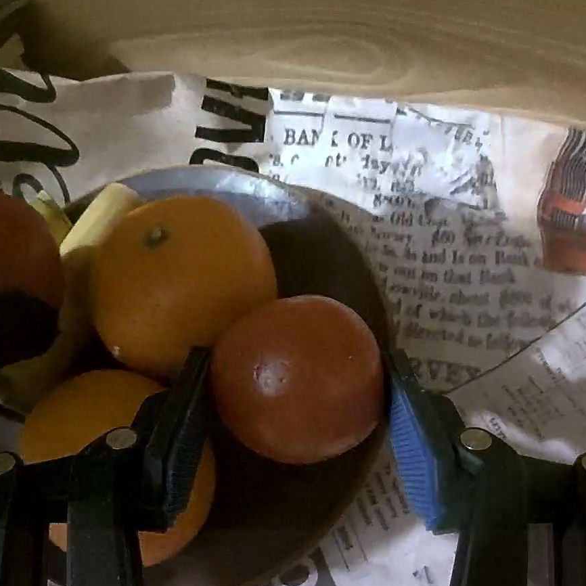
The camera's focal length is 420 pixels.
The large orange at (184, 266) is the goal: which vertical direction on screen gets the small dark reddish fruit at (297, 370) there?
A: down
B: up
B

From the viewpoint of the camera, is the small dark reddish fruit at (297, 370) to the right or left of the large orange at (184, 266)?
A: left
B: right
B

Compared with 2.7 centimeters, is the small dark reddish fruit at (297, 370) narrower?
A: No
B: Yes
A

